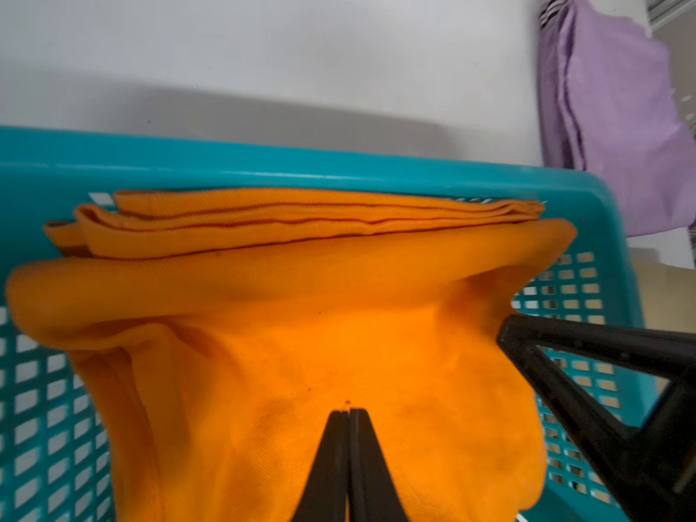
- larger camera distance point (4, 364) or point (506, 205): point (506, 205)
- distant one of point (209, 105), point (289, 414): point (209, 105)
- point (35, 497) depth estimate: 0.117 m
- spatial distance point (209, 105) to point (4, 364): 0.174 m
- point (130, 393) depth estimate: 0.123 m
